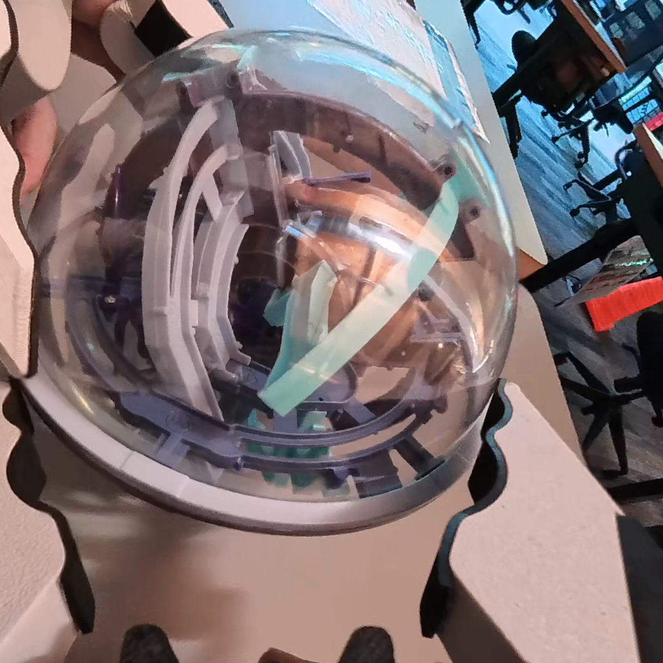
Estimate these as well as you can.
[request] Report the point-to-point distance between pixel (23,41) and pixel (589,215).
1. 3356mm
2. 5012mm
3. 7487mm
[reply] 2.
[request] Which is closest to the camera between pixel (589,215) and pixel (56,365)?
1. pixel (589,215)
2. pixel (56,365)
[reply] 2.
[request] In three-dimensional space, how far apart are pixel (403,445) and pixel (561,366)?
1. 6043mm
2. 13182mm
3. 28757mm
4. 2770mm
[reply] 4.
[request] So how far away from us is pixel (23,41) in this picture?
1. 138mm
2. 36mm
3. 56mm
4. 88mm
[reply] 1.
[request] From this vantage point, how far off is pixel (256,7)?
1. 243mm
2. 145mm
3. 678mm
4. 406mm
[reply] 4.
[request] So how far is pixel (359,414) from pixel (56,365)?
1. 76mm
2. 39mm
[reply] 1.
[request] distance from camera to pixel (403,445)?
1. 213mm
2. 110mm
3. 57mm
4. 29mm
[reply] 2.
